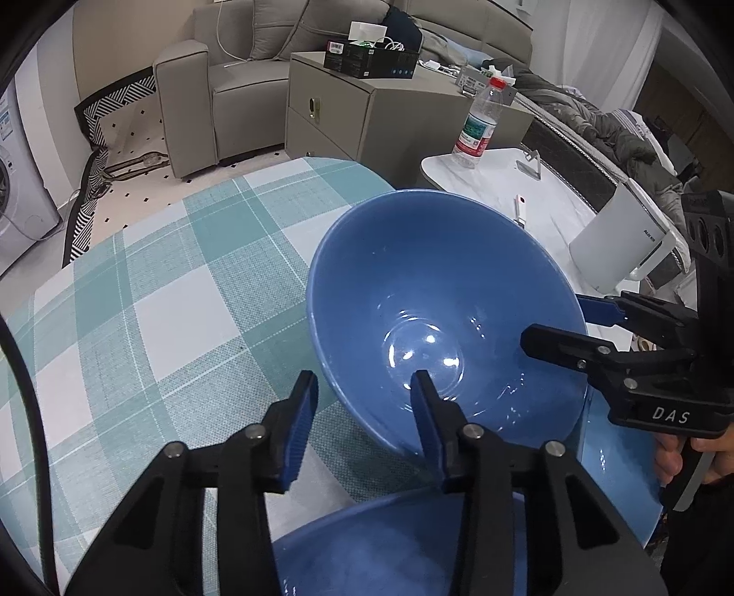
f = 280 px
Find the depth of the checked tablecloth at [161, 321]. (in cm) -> Approximately 17.7 cm.
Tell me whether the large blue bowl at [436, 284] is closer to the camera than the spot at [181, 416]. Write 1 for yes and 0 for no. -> 0
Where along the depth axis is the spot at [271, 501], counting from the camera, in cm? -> The camera is 13.5 cm from the spot at [271, 501].
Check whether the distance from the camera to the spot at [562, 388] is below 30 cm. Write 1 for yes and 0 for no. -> 1
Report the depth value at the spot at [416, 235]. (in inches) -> 7.2 in, roughly.
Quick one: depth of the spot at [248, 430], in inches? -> Depth: 3.0 in.
